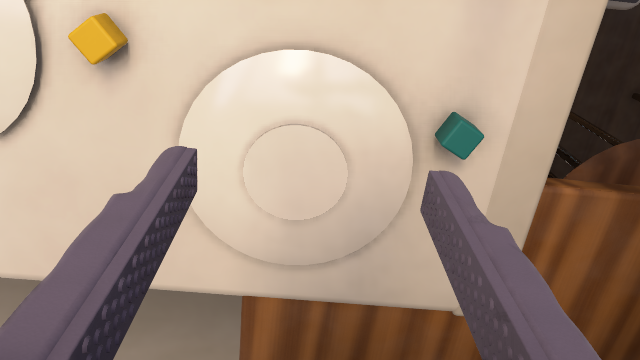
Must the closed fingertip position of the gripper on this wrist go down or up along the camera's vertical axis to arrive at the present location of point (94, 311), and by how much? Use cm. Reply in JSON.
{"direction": "down", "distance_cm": 2.4}

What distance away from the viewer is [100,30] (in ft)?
1.264

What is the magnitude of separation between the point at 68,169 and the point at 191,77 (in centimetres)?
16.2

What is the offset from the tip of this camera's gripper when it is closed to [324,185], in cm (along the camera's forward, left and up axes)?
(28.7, -0.7, -0.5)

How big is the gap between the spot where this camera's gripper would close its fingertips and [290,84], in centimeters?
26.5

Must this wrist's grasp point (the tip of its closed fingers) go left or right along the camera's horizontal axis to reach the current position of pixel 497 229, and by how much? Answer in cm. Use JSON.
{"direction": "right", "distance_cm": 5.2}

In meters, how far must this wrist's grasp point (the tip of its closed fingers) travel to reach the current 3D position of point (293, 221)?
0.312

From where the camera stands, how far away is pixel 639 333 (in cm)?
58.0

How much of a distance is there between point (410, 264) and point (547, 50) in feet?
0.841

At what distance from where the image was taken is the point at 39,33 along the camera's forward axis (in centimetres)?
41.4

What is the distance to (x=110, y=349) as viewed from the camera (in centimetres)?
9.4

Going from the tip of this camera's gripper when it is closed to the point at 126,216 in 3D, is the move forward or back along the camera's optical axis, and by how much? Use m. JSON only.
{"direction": "back", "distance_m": 0.052}

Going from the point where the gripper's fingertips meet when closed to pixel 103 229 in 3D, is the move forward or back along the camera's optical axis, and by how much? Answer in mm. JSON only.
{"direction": "back", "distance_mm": 58}

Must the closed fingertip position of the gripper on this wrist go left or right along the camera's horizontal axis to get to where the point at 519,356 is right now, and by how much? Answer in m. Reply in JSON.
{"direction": "right", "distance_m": 0.042}

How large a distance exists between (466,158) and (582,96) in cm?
125.6

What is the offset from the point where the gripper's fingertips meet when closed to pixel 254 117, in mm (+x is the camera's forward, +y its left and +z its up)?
(262, 57, 57)

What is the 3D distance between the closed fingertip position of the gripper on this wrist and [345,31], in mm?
283

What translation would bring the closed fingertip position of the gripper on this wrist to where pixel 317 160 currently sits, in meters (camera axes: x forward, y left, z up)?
(0.275, 0.000, 0.019)

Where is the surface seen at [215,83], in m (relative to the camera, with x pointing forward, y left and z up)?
(0.424, 0.094, 0.087)

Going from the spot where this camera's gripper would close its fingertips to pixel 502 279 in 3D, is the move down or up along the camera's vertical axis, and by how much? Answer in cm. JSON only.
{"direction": "down", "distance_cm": 2.3}
